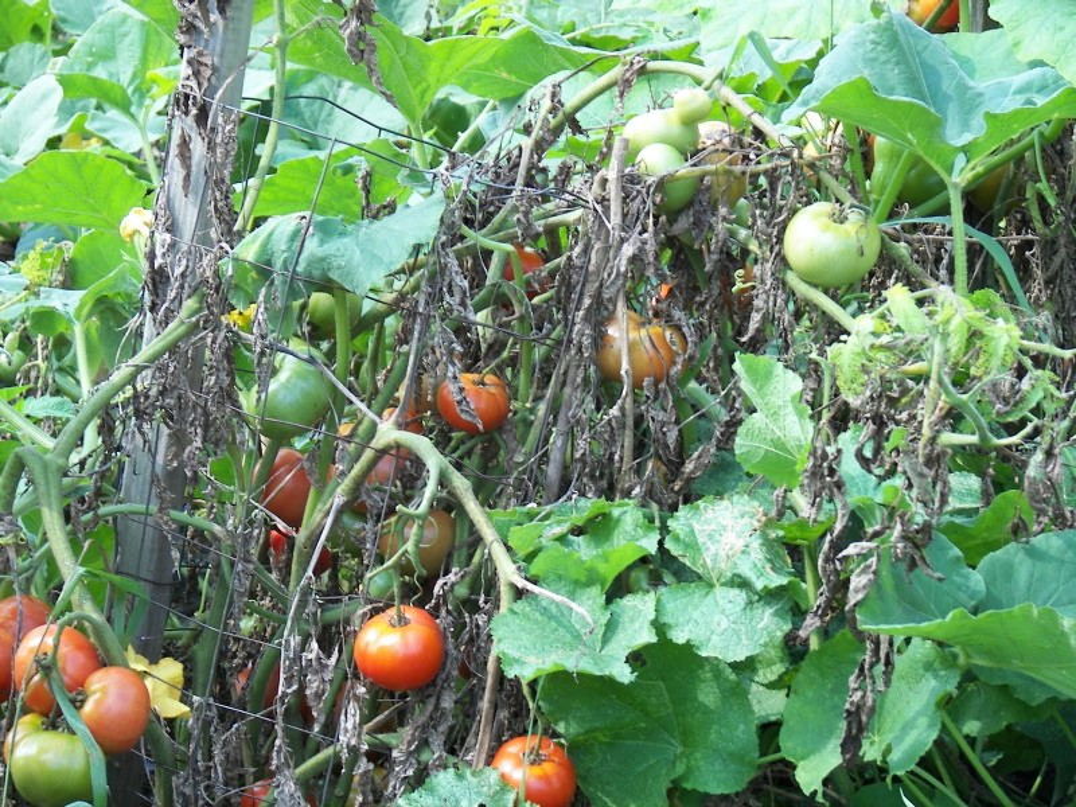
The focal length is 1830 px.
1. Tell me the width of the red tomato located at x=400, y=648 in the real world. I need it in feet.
0.2 feet
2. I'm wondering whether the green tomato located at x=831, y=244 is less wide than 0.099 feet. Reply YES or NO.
NO
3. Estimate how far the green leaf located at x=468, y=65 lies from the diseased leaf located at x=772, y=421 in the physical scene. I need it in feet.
1.6 feet
